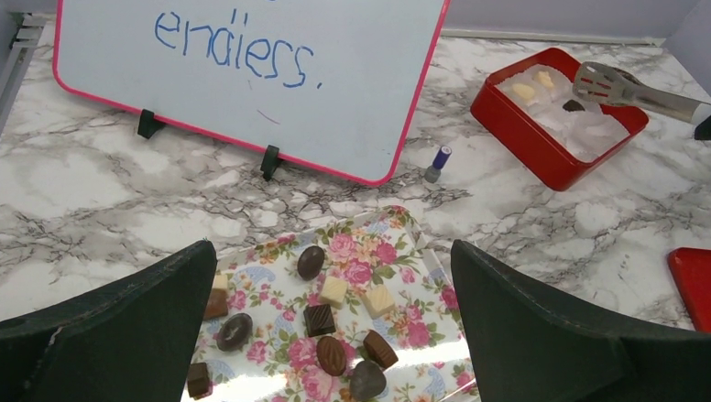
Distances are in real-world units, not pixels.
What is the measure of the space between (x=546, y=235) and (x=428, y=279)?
0.577 feet

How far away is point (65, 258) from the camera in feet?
1.25

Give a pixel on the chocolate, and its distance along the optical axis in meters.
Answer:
[331,354], 0.358 meters

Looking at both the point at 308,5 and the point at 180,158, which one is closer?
the point at 308,5

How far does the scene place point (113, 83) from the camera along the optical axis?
454 millimetres

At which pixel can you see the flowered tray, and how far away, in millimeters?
(417, 341), 393 millimeters

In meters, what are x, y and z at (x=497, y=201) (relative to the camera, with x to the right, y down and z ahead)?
(0.181, 0.001, 0.510)

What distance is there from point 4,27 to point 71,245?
385 mm

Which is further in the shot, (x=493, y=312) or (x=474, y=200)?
(x=474, y=200)

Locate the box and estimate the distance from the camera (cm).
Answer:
(523, 92), 61.1 cm

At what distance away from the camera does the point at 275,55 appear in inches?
16.94

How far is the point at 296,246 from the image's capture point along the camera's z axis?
1.392 feet

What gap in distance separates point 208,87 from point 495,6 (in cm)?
53.1

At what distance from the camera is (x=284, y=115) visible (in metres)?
0.45

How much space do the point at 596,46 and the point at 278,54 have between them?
0.66 m

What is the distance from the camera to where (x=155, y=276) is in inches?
4.13

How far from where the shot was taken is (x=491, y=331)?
10.9 cm

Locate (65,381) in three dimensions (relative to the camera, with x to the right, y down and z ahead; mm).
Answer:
(-52, 32, 70)

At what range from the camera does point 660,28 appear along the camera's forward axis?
0.81 metres

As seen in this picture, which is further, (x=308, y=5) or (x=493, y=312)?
(x=308, y=5)
